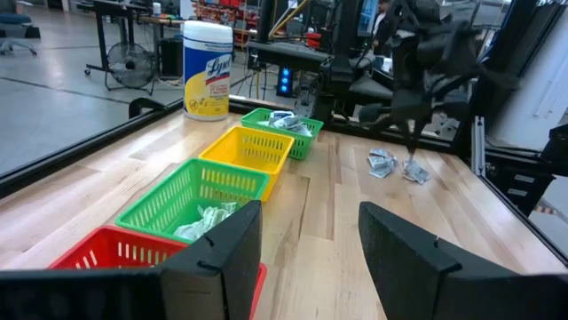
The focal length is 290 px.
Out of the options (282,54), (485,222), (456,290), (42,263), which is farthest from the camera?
(282,54)

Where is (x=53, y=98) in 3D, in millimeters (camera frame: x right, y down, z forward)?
(-2102, -589, 2564)

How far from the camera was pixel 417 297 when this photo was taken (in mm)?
68

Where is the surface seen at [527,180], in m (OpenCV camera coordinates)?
(0.642, 0.046, 0.756)

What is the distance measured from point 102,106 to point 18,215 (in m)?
2.61

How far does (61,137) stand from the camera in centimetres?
198.4

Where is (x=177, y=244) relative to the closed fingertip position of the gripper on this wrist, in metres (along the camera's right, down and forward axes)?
(-0.107, 0.053, 0.146)

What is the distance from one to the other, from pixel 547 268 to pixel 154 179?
595mm

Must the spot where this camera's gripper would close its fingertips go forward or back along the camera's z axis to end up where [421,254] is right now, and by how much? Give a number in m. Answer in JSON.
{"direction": "back", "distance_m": 0.042}

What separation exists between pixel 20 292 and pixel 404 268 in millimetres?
75

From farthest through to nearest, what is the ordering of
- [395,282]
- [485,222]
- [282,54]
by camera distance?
[282,54] > [485,222] > [395,282]

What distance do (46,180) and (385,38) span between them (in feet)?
1.92

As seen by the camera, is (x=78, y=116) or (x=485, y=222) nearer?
(x=485, y=222)

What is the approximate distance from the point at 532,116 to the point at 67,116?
9.364 feet

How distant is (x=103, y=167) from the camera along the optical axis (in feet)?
1.53

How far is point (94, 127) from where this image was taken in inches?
85.77

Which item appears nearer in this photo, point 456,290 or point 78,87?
point 456,290

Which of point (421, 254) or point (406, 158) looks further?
point (406, 158)

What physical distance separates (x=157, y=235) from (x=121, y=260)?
4.8cm

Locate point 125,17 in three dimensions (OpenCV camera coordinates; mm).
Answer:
(-1699, -1540, 3000)

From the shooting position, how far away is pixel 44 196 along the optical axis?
384mm

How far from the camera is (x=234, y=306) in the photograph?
7.1 centimetres

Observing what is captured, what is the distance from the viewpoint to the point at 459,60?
0.43 m

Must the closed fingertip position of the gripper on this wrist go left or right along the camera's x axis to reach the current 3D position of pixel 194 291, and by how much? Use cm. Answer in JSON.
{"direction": "left", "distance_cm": 2.5}

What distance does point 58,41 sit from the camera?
13.094 feet

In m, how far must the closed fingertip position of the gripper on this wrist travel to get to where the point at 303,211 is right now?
0.34

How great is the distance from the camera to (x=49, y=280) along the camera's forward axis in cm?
3.5
